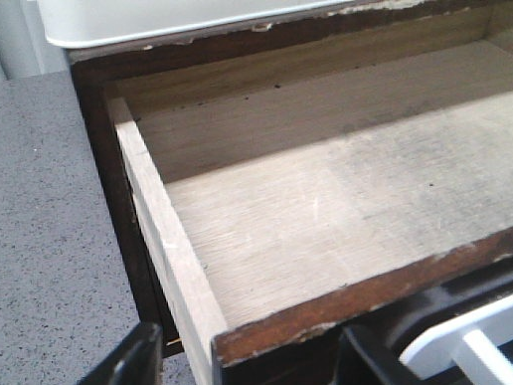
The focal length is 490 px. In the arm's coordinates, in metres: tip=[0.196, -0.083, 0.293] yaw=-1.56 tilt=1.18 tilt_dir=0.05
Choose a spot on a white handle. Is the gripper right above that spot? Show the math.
White handle: at (489, 348)
Spot straight below the gripper: (248, 358)
Gap right in the picture ~ 0.070 m
Gap up in the picture ~ 0.019 m
Picture right, in the arm's axes = (cos(yaw), sin(yaw)) = (cos(-1.56), sin(-1.56)) = (0.011, -1.000)
Picture up, in the arm's axes = (-sin(yaw), cos(yaw)) = (1.000, 0.011)
Move = gap right * picture right + gap up * picture up = 0.070 * (0.011, -1.000) + 0.019 * (1.000, 0.011) = (0.020, -0.070) m
New position = tip + move = (0.196, -0.083) + (0.020, -0.070) = (0.216, -0.153) m
Length of the move = sqrt(0.020**2 + (-0.070)**2) = 0.073 m
Lined up (within 0.02 m)? 0.073 >= 0.02, so no
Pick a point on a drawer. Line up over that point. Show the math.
Drawer: at (349, 200)
Spot straight below the gripper: (248, 358)
Gap right in the picture ~ 0.049 m
Gap up in the picture ~ 0.134 m
Picture right, in the arm's axes = (cos(yaw), sin(yaw)) = (cos(-1.56), sin(-1.56)) = (0.011, -1.000)
Picture up, in the arm's axes = (-sin(yaw), cos(yaw)) = (1.000, 0.011)
Move = gap right * picture right + gap up * picture up = 0.049 * (0.011, -1.000) + 0.134 * (1.000, 0.011) = (0.135, -0.048) m
New position = tip + move = (0.196, -0.083) + (0.135, -0.048) = (0.331, -0.131) m
Length of the move = sqrt(0.135**2 + (-0.048)**2) = 0.143 m
Lined up before the move (within 0.02 m)? 0.143 >= 0.02, so no
